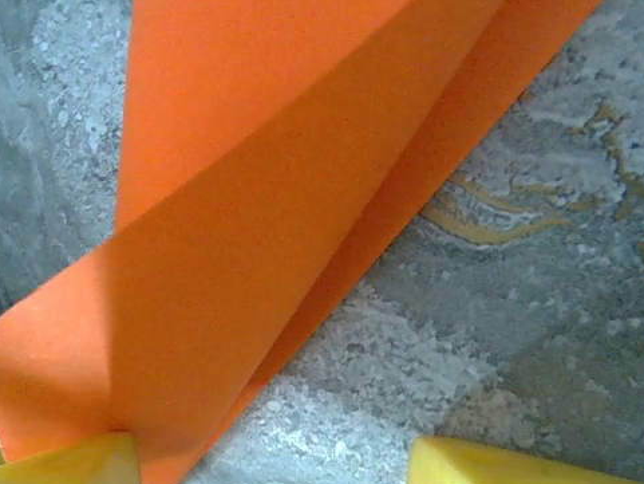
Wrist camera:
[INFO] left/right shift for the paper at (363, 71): Right 1 centimeter
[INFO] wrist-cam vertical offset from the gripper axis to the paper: Up 6 centimeters
